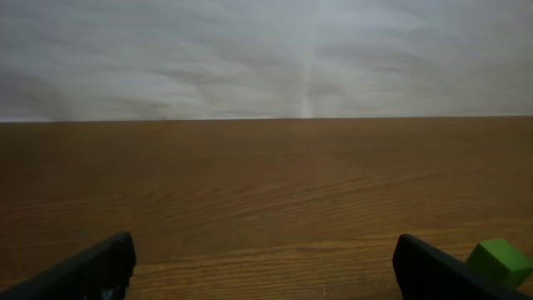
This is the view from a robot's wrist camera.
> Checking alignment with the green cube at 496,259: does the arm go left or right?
Right for the green cube at 496,259.
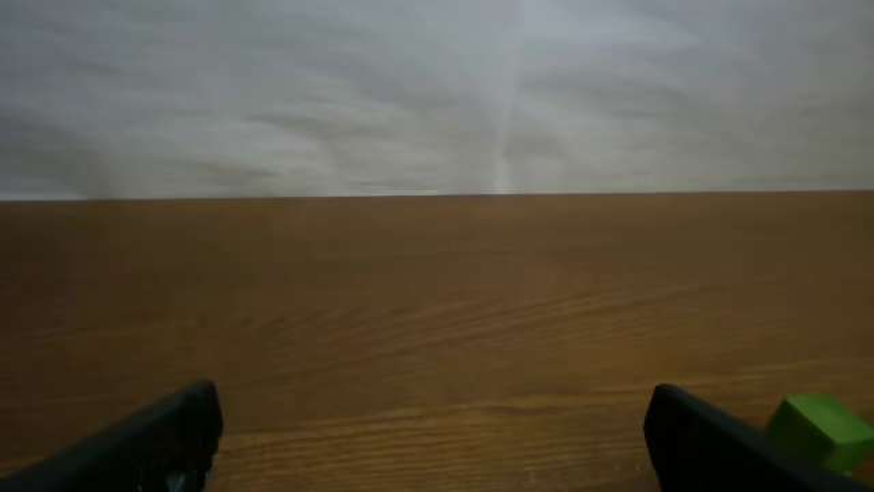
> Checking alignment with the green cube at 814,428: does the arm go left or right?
Right for the green cube at 814,428.
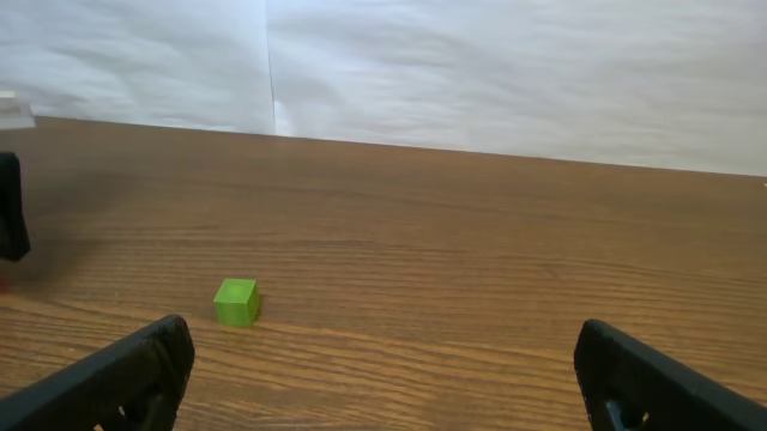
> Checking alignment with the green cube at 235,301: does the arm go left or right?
Left for the green cube at 235,301.
